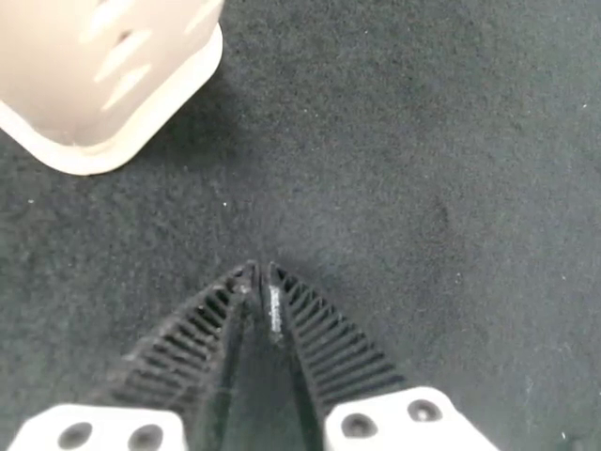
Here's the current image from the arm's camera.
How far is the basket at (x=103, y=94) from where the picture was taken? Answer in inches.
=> 4in
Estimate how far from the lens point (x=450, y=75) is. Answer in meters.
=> 0.18m
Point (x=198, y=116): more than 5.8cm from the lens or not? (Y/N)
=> Y
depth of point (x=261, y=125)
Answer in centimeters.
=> 15cm
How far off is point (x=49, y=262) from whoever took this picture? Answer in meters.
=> 0.12m
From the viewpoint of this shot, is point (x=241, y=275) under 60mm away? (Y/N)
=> N
